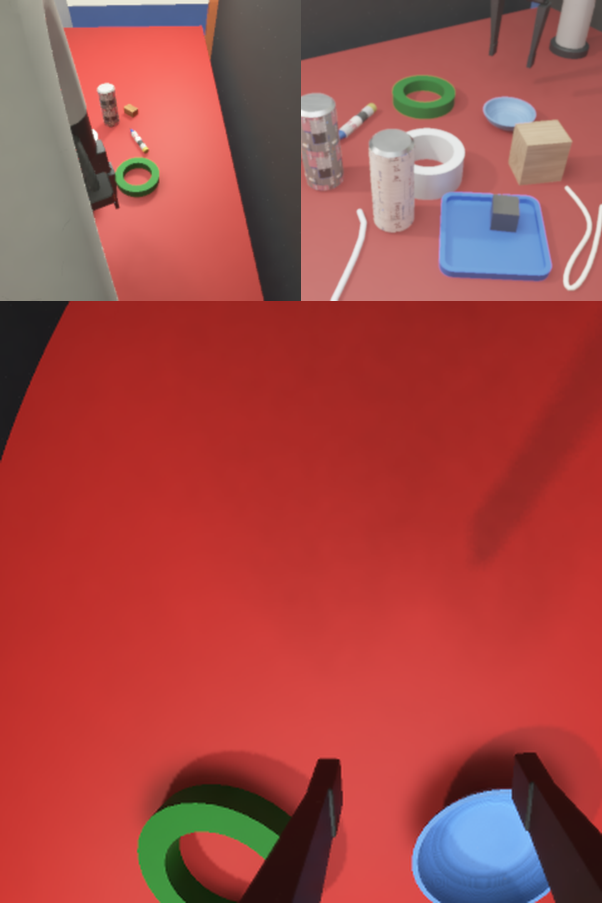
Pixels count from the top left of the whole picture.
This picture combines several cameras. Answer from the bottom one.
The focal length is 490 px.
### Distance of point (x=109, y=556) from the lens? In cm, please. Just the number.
27.5

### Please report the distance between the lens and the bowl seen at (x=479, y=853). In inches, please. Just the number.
9.7

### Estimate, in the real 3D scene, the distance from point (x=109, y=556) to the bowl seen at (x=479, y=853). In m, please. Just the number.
0.279

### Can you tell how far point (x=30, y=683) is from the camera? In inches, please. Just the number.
11.9

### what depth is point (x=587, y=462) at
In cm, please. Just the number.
21.2

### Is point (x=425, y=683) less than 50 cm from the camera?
Yes.

